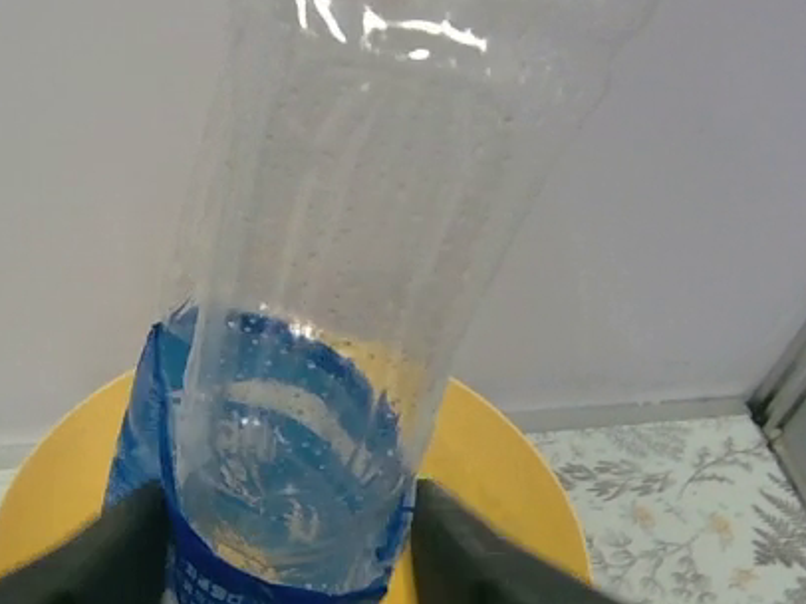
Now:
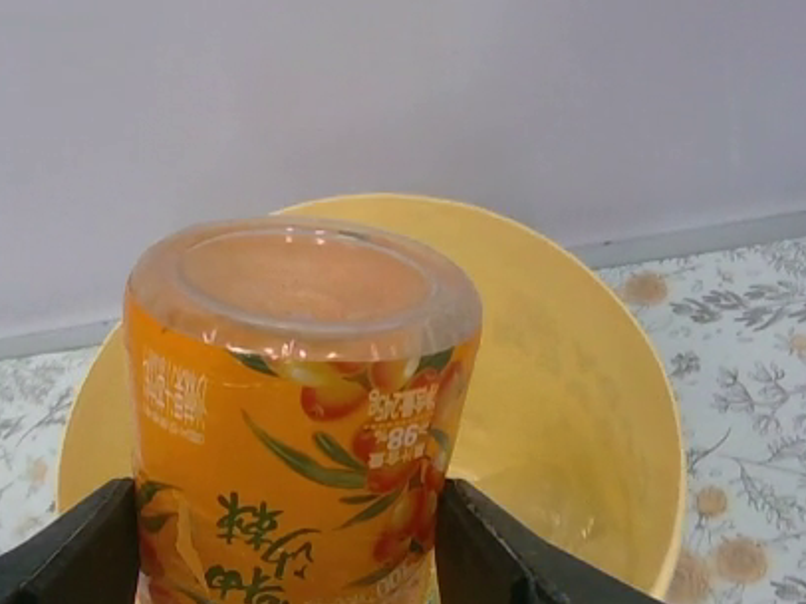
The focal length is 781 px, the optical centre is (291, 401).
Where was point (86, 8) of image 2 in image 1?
[41, 141]
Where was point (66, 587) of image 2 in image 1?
on the gripper
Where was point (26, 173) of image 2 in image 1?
out of view
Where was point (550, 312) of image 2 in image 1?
[460, 455]
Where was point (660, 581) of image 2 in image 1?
out of view
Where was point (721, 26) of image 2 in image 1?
[580, 241]
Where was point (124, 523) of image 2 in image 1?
on the gripper
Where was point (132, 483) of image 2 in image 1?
on the gripper
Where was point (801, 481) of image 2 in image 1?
out of view
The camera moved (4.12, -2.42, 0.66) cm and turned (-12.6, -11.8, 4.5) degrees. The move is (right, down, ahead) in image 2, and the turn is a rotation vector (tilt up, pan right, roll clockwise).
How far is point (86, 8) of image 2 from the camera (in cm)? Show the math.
Same point in image 1: (41, 141)
Lens distortion: small
Corrected for the turn = (41, 141) rotated by (12.6, 11.8, -4.5) degrees = (167, -34)
Parallax in x = 167 - 86 = 81 px
Pixels from centre = 167 - 291 = -124 px
Depth = (focal length * move right - pixels from centre * move ahead) / parallax = (781 * 4.12 - (-124) * 0.66) / 81 = (3217.72 - (-81.84)) / 81 = 3299.56 / 81 = 40.7 cm
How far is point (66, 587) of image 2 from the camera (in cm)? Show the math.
Same point in image 1: it moves with the camera, so can't triangulate
Depth ≈ 10.0 cm
